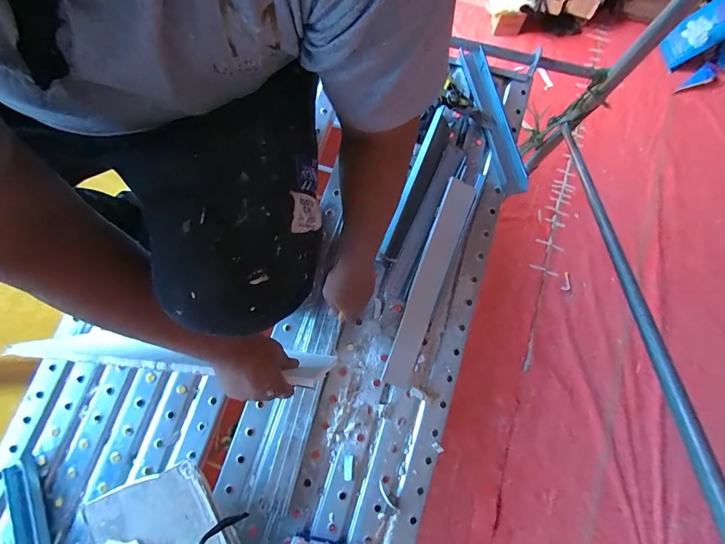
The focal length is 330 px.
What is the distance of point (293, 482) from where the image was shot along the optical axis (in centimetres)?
60.6

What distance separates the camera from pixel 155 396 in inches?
25.52

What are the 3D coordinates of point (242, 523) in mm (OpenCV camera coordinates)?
(-224, 467, 614)

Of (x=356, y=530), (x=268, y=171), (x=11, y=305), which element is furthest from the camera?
(x=11, y=305)

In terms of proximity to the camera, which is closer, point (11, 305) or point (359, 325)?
point (359, 325)

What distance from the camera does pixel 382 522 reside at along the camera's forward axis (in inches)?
23.51

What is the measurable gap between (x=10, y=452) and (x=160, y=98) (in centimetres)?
78.4

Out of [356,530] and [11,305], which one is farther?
[11,305]

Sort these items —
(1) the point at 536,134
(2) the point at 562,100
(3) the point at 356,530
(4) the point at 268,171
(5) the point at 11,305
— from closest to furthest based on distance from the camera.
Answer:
1. (4) the point at 268,171
2. (3) the point at 356,530
3. (2) the point at 562,100
4. (1) the point at 536,134
5. (5) the point at 11,305

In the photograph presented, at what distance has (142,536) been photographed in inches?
21.64

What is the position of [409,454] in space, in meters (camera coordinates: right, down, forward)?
(0.088, 0.343, 0.621)

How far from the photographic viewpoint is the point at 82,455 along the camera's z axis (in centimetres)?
62.7

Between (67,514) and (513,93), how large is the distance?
126.5cm

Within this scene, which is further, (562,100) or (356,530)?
(562,100)

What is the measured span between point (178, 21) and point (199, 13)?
15 millimetres

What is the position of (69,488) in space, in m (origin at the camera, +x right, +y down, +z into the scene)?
(-0.544, 0.401, 0.614)

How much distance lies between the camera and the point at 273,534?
0.600 metres

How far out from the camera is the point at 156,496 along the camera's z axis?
560mm

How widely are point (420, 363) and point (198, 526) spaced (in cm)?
46.6

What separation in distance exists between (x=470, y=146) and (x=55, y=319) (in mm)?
1537

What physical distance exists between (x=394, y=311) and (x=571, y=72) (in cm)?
79.1

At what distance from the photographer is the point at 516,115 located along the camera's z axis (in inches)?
30.43

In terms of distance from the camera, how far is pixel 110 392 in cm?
65.0
